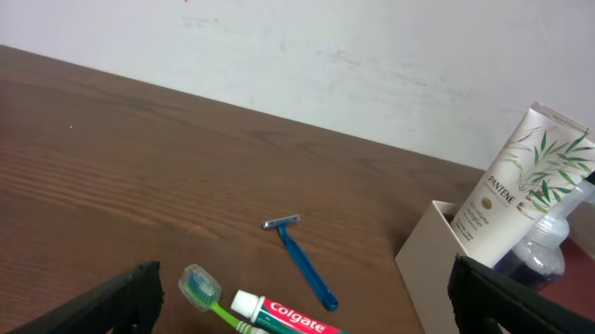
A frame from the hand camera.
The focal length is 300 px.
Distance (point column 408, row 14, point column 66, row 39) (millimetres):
608
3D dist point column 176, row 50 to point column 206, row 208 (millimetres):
348
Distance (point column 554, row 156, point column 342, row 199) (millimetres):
256
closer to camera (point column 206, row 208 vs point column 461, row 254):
point column 461, row 254
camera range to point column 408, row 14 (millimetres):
507
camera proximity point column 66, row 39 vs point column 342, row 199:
point column 342, row 199
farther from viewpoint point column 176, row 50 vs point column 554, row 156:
point column 176, row 50
